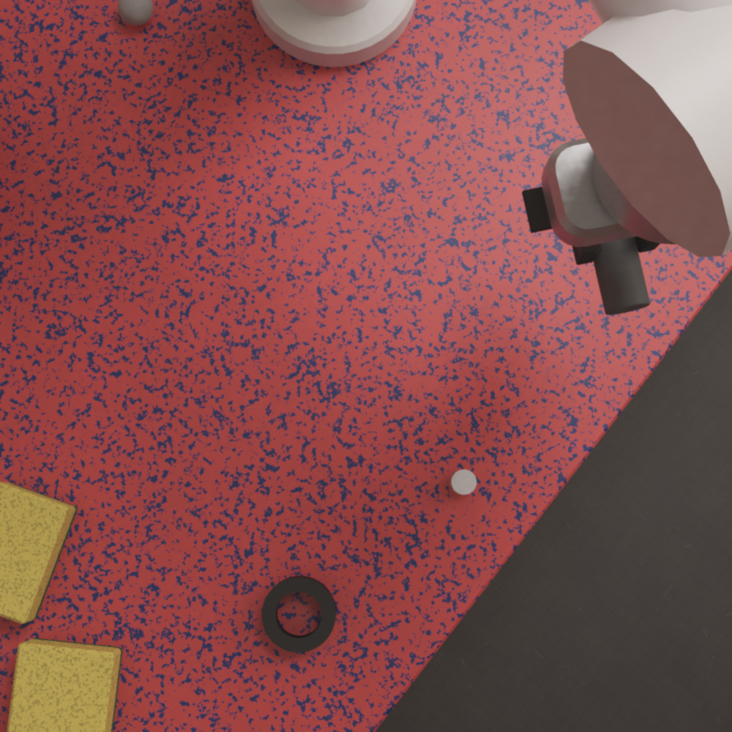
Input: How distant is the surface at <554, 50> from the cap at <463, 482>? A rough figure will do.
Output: roughly 0.33 meters
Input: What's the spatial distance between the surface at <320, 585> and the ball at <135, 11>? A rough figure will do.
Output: They're about 0.44 meters apart.
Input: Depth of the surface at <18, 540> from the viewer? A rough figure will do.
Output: Roughly 0.86 meters from the viewpoint.
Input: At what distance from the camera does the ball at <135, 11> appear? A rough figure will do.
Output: Estimated at 0.92 meters.
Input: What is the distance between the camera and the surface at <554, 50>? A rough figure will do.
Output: 0.94 meters, roughly.
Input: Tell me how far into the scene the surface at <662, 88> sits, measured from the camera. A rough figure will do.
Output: Depth: 0.42 meters.
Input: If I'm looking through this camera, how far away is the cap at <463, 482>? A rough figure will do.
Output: It's roughly 0.89 meters from the lens.
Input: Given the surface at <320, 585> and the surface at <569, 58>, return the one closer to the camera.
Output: That would be the surface at <569, 58>.
